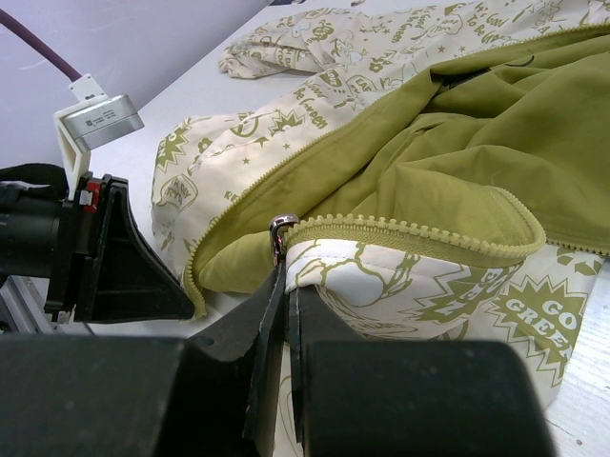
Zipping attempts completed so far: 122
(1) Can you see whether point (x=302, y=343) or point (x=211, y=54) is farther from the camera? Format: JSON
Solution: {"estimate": "point (x=211, y=54)"}
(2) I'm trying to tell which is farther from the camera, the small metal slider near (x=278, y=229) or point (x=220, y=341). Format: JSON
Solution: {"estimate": "small metal slider near (x=278, y=229)"}
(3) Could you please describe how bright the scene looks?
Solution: The scene is well lit, with the fabric and its print clearly visible.
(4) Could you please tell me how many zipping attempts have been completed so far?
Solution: 122 attempts
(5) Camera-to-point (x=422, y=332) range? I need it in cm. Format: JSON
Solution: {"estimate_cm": 15.0}
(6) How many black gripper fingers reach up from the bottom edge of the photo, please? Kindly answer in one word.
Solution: Two
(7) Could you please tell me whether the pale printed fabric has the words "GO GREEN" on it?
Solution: Yes, it does.
